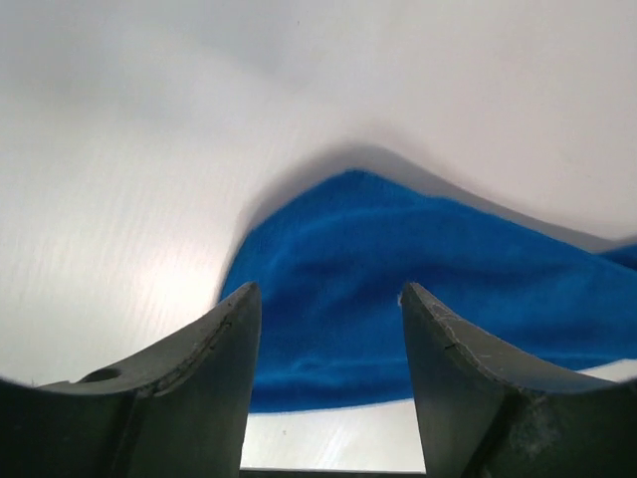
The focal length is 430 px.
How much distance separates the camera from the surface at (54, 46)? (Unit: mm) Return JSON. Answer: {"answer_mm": 172}
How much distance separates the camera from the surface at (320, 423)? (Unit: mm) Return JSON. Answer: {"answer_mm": 289}
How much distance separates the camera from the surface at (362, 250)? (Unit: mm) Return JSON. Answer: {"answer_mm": 244}
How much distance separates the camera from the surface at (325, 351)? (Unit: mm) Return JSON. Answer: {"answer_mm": 251}
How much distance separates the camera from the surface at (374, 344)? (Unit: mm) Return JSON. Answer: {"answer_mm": 260}
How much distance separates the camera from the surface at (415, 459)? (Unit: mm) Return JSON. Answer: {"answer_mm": 334}
